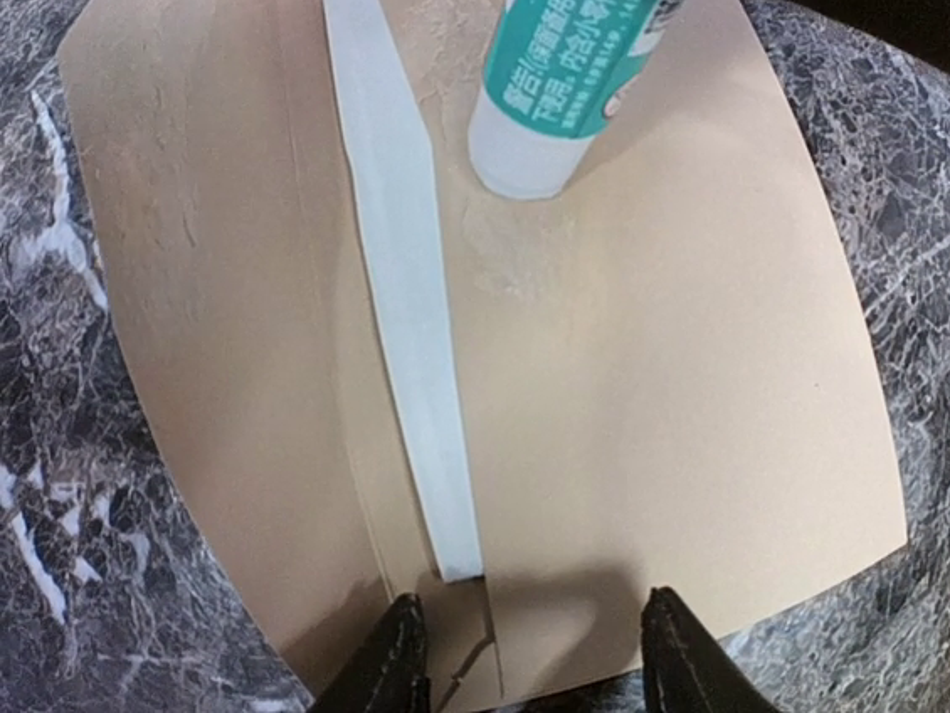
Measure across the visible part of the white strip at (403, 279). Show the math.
Real size: about 1.3 cm
Endpoints: (372, 286), (443, 272)
Size in pixels = sqrt((443 - 372)^2 + (286 - 272)^2) = 72 px
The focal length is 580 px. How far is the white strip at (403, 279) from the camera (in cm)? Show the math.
Depth = focal length * real size / size in pixels = 580 * 1.3 / 72 = 10.5 cm
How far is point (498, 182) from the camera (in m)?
0.103
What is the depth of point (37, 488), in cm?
9.1
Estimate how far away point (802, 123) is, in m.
0.122
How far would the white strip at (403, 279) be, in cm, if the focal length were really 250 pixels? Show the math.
Depth = focal length * real size / size in pixels = 250 * 1.3 / 72 = 4.5 cm
